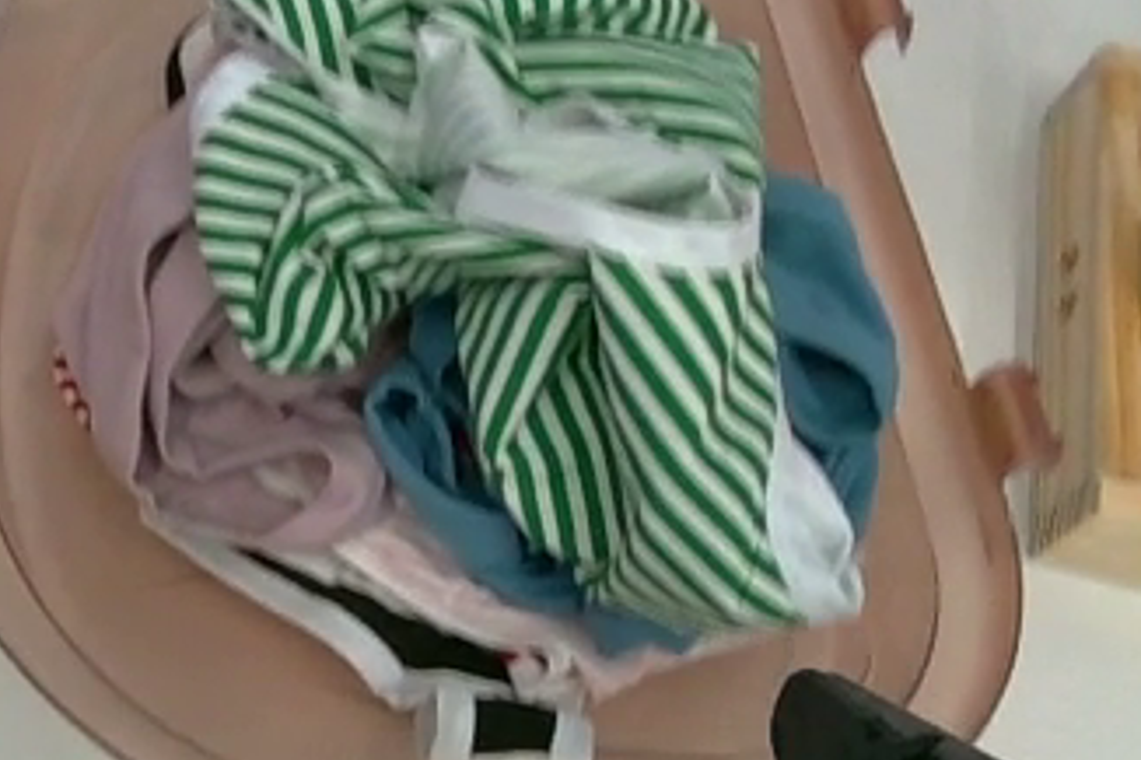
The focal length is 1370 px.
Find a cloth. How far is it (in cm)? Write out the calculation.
Pixel: (509, 117)
Edge pixels: (223, 300), (758, 192)
Apparent size = sqrt((758 - 223)**2 + (300 - 192)**2) = 546 px
Physical size ~ 15.7 cm
Depth = focal length * physical size / apparent size = 1370 * 15.7 / 546 = 39.4 cm
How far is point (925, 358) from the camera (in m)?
0.46
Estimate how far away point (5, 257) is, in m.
0.51
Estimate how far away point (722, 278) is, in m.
0.35
